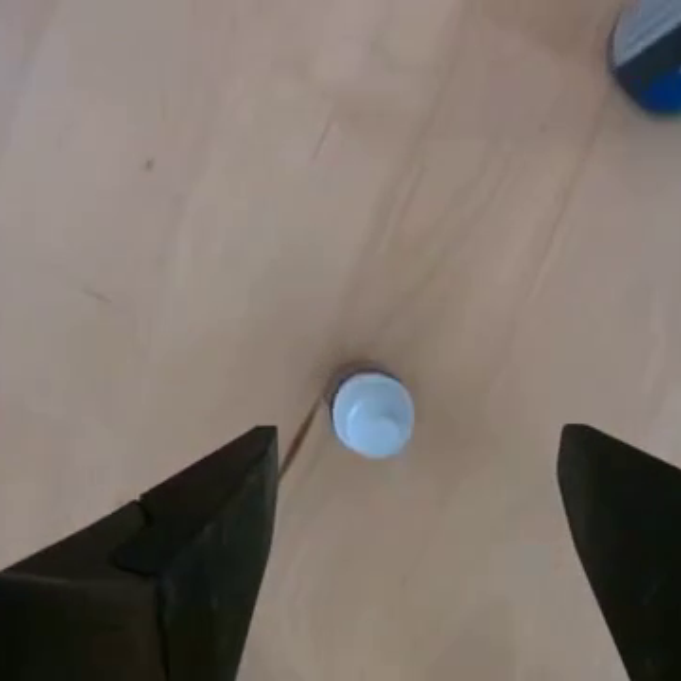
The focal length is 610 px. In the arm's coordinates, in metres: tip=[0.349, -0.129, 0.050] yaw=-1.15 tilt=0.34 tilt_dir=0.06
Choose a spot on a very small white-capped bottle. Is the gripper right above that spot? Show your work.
Very small white-capped bottle: pixel (369, 411)
Spot straight below the gripper: (380, 434)
Error right in the image ≈ -0.002 m
Error up in the image ≈ 0.005 m
Image right, in the arm's axes = (cos(yaw), sin(yaw)) = (cos(-1.15), sin(-1.15)) = (0.408, -0.913)
Image up, in the arm's axes = (-sin(yaw), cos(yaw)) = (0.913, 0.408)
Move = error right × image right + error up × image up = -0.002 × (0.408, -0.913) + 0.005 × (0.913, 0.408) = (0.004, 0.004) m
Goal = tip + move = (0.349, -0.129) + (0.004, 0.004) = (0.353, -0.125) m
Length of the move = √(0.004² + 0.004²) = 0.006 m
Lined up (within 0.02 m)? 0.006 < 0.02, so yes
